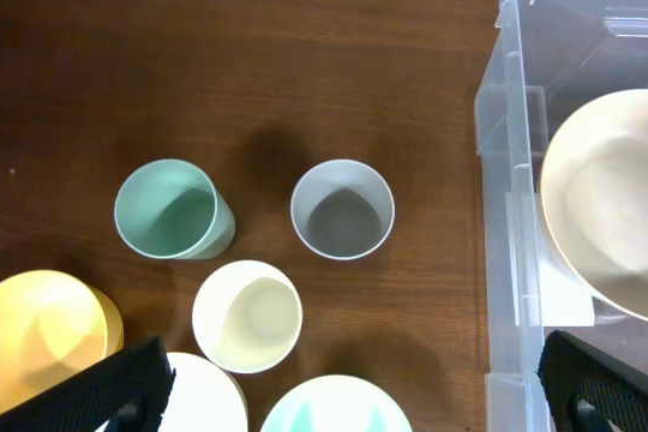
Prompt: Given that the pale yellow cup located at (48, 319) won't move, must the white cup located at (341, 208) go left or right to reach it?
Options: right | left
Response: left

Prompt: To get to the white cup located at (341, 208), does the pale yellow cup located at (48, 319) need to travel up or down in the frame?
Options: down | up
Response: up

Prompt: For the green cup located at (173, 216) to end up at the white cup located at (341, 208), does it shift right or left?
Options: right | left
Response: right

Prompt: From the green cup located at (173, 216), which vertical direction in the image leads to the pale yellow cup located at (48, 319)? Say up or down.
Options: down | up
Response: down

